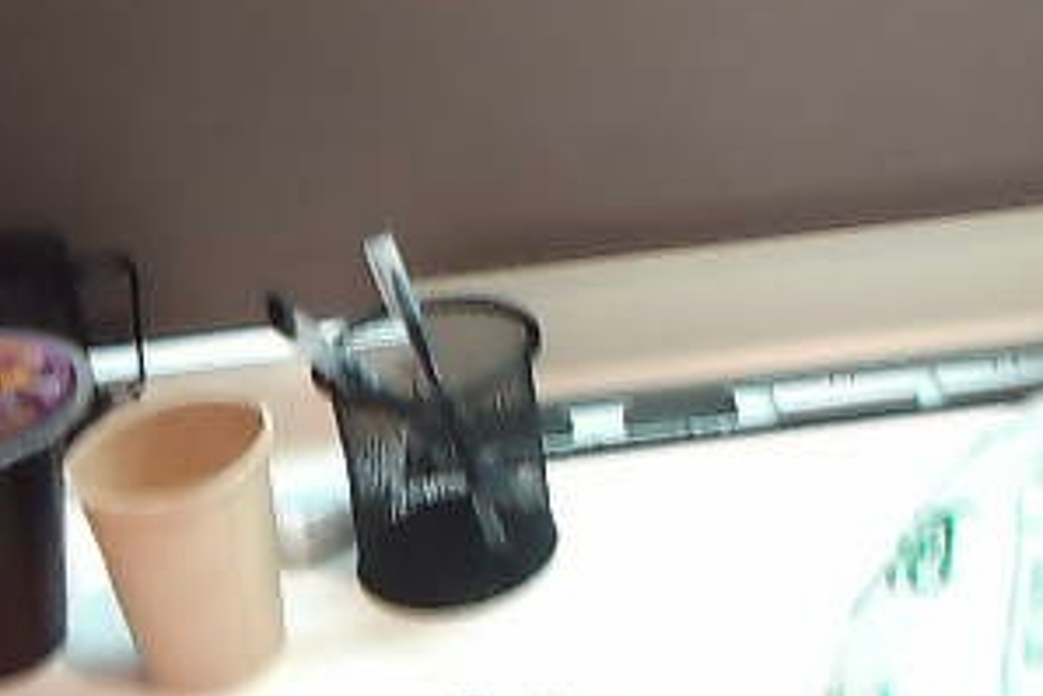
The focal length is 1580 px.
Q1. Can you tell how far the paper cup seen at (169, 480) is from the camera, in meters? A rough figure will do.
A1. 0.61 m.

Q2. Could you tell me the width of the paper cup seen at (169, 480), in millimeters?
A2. 60 mm.

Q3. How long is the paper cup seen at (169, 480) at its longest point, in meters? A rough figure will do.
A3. 0.10 m.

